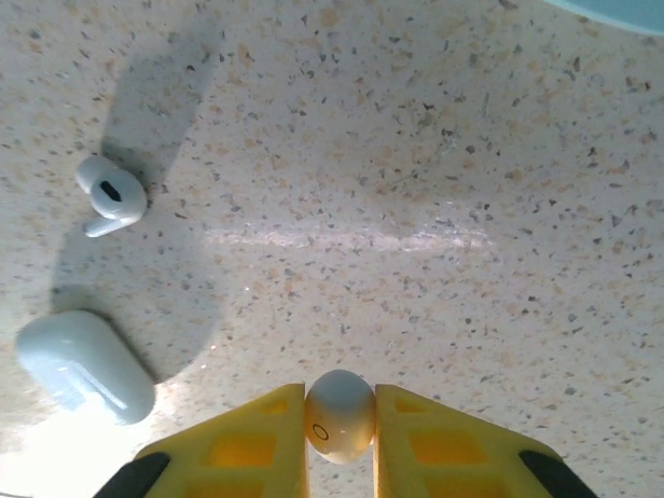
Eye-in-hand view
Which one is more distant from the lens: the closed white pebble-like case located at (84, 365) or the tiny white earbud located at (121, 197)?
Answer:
It would be the closed white pebble-like case.
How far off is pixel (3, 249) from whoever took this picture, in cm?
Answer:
The depth is 16.8 cm.
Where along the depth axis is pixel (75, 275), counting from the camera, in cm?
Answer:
Close to 16.7 cm.
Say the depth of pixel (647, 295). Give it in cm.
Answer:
12.1 cm from the camera.
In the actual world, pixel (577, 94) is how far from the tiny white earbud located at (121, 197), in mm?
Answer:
That's roughly 125 mm.
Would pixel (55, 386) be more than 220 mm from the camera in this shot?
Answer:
nope
